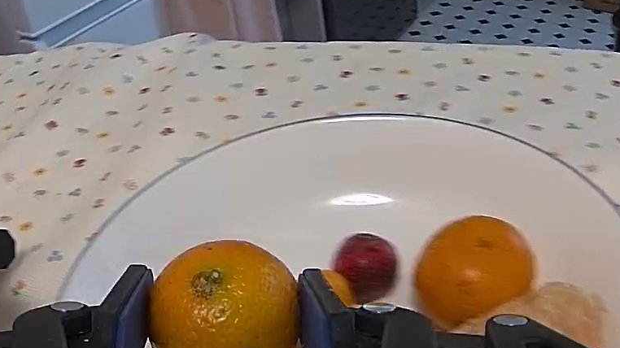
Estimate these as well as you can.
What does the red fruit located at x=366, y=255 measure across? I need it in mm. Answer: 22 millimeters.
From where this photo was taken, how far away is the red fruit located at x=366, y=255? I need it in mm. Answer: 217 millimeters.
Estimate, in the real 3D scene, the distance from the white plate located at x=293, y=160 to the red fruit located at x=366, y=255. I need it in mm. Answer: 57 millimeters.
